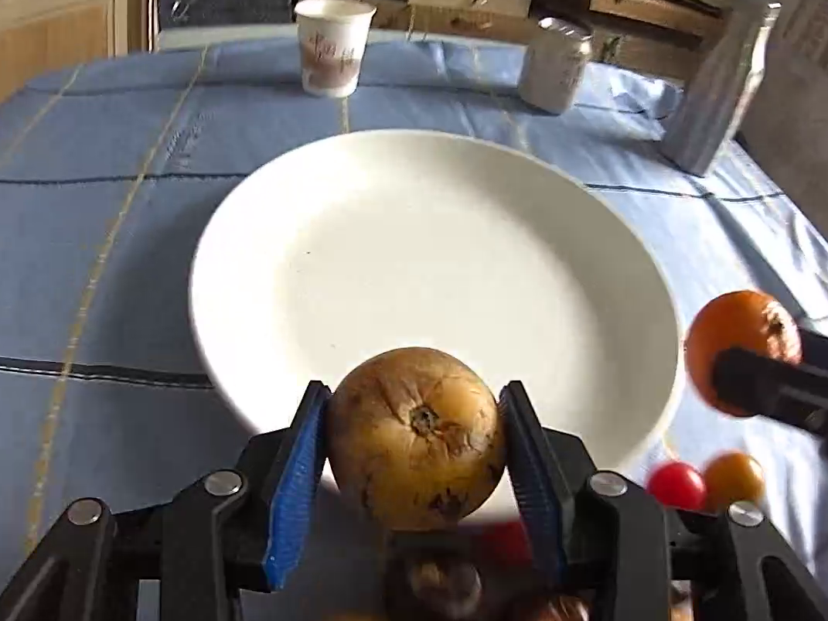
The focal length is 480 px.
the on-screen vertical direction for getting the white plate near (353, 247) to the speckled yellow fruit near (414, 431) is down
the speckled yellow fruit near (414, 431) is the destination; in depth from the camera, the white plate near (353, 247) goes closer
